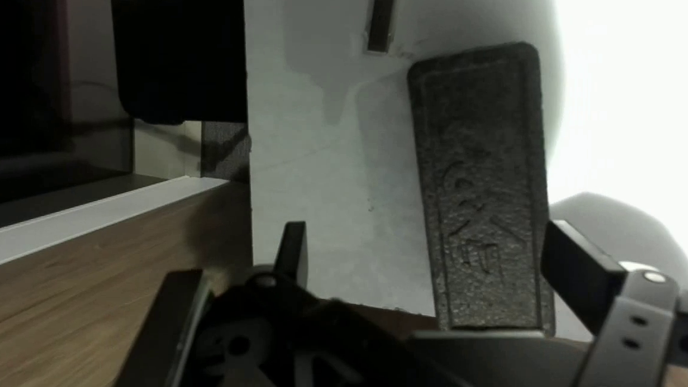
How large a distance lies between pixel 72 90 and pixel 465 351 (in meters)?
1.235

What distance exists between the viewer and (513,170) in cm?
17.6

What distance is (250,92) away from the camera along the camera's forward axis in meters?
0.236

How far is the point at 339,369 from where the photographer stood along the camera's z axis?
83mm

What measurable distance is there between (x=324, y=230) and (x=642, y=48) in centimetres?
16.6

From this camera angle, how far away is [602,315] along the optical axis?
0.416 ft

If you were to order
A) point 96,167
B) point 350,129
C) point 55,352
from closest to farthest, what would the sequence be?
point 350,129, point 55,352, point 96,167

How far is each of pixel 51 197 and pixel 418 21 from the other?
1013 millimetres

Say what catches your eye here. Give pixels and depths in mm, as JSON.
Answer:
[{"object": "eraser", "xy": [483, 186], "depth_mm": 180}]

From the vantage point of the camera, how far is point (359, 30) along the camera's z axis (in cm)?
21.0

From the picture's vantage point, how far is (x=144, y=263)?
641 millimetres

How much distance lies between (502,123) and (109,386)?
40.7 cm

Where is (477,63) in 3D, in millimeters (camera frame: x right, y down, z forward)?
(52, -51, 170)

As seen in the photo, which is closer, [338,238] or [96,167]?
[338,238]

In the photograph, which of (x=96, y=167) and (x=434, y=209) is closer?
(x=434, y=209)

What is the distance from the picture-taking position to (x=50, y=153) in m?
1.044

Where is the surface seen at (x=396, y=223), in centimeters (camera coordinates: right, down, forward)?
(2.7, 1.6, 22.5)

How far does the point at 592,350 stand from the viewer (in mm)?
79
